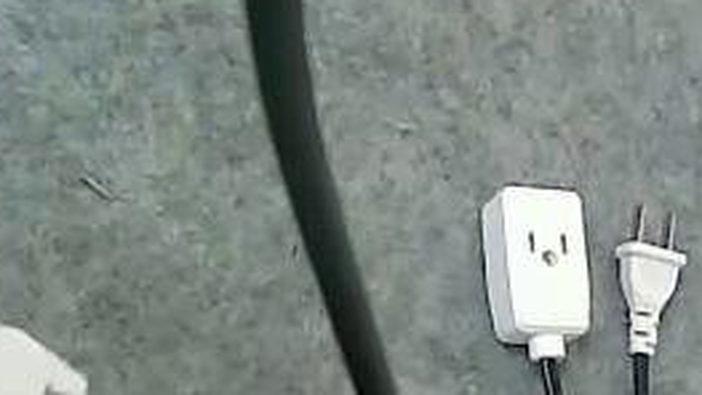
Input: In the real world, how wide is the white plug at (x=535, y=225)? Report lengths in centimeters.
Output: Around 3.4 cm
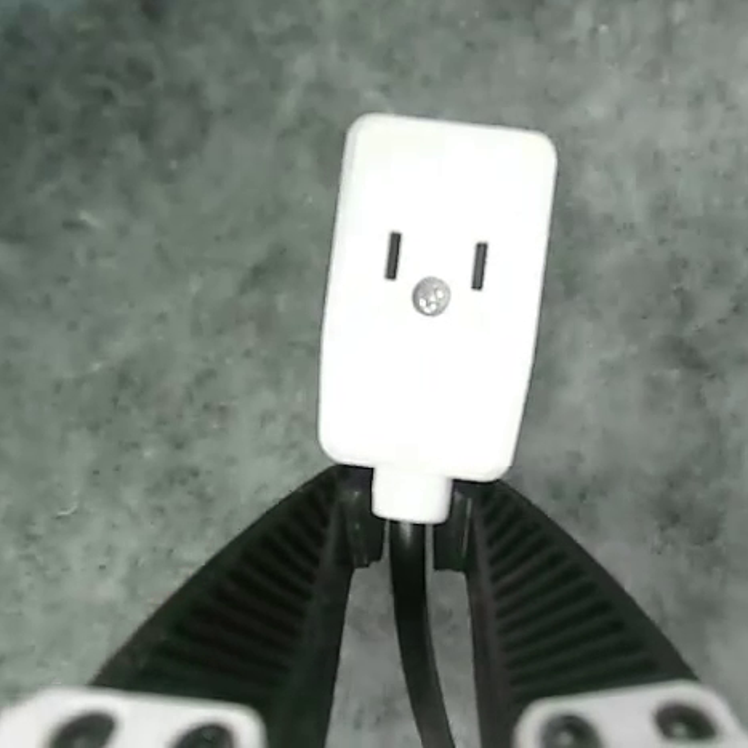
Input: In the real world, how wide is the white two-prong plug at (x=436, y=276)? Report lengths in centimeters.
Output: Around 3.0 cm
